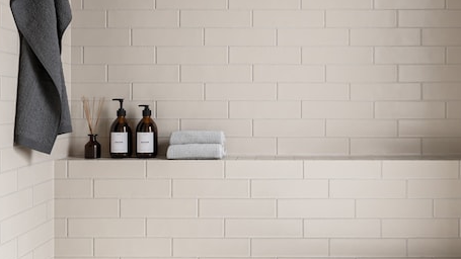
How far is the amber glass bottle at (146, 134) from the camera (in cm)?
328.5
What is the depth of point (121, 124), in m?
3.30
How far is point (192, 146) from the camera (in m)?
3.20
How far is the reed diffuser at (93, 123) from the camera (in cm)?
339.8
